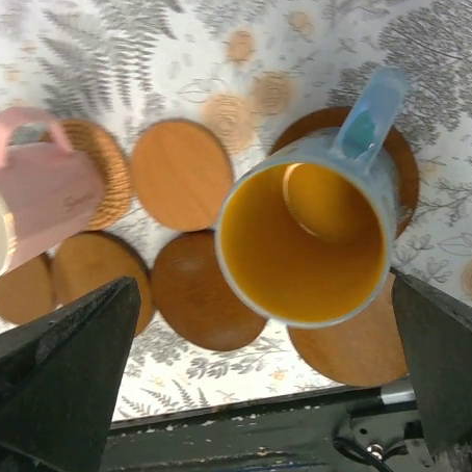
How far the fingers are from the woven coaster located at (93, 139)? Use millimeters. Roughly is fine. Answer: 279
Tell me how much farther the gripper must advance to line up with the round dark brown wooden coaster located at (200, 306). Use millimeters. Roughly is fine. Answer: 113
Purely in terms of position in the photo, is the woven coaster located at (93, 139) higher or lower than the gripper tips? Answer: higher
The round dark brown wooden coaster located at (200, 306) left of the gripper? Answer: yes
